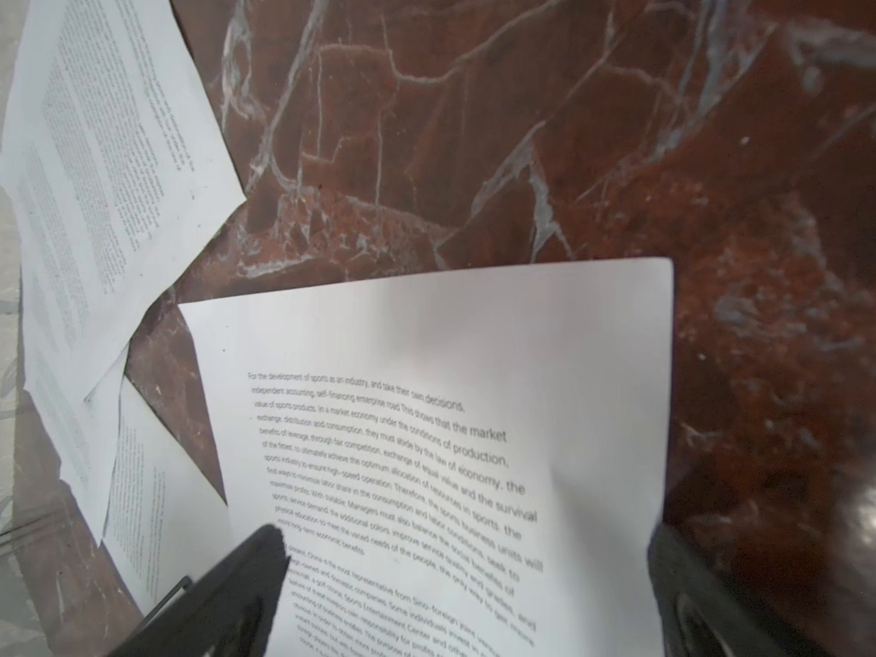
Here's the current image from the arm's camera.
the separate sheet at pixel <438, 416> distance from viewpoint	13 cm.
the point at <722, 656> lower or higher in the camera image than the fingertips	Lower.
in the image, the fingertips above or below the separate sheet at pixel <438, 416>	Below.
